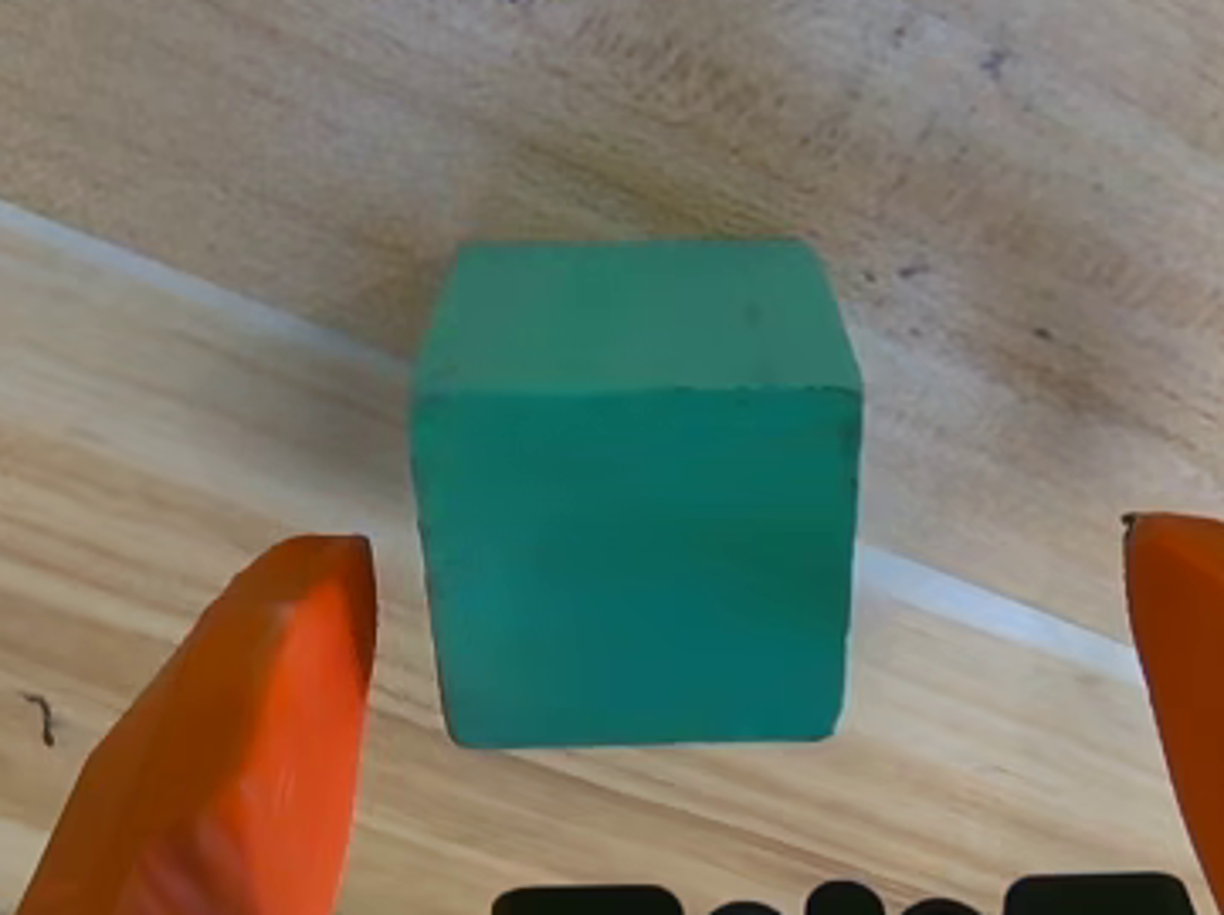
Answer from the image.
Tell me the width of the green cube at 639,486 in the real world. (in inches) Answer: It's about 1.6 inches across.
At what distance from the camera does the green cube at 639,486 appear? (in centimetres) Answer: Roughly 12.1 centimetres.
